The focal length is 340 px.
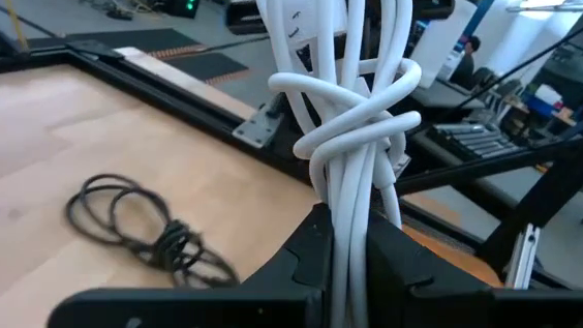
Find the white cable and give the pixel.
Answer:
(351, 130)

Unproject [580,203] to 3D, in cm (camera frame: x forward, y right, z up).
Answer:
(453.7, 413.4, -56.3)

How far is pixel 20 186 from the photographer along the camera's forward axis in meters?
0.31

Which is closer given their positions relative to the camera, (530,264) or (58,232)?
(58,232)

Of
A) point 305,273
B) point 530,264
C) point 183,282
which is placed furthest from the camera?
point 530,264

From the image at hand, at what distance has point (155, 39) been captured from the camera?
3.26m

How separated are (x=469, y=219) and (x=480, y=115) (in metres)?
0.60

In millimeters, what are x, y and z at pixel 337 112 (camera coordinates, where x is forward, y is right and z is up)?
(95, 13, 15)

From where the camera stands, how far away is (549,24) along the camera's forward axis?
4433 mm

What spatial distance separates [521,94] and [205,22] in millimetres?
4768

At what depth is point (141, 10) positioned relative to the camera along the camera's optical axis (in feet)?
12.62

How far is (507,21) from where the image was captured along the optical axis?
175.61 inches

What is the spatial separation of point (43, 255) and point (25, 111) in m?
0.22

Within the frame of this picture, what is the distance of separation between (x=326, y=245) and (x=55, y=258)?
27.7 cm

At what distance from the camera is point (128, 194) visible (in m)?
0.34

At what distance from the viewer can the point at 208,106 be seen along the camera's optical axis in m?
0.55

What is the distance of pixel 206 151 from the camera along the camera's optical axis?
475mm

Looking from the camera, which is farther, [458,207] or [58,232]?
[458,207]
